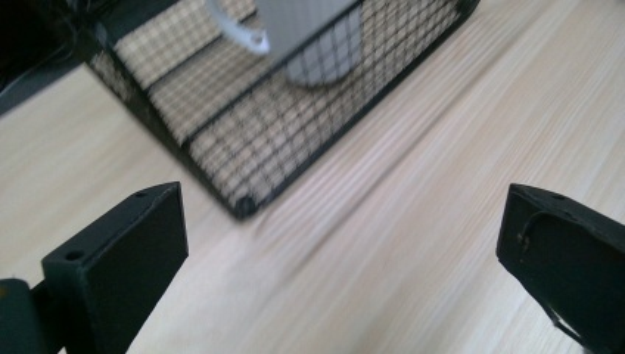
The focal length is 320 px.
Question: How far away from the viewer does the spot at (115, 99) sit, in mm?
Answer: 341 mm

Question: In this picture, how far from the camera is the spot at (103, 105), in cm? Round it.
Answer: 34 cm

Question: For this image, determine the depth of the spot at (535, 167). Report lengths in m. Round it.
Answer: 0.23 m

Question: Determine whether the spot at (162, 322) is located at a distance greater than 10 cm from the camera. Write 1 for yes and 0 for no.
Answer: 1

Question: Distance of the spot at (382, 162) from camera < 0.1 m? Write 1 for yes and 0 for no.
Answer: 0

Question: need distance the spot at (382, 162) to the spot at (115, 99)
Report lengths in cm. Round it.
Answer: 29 cm

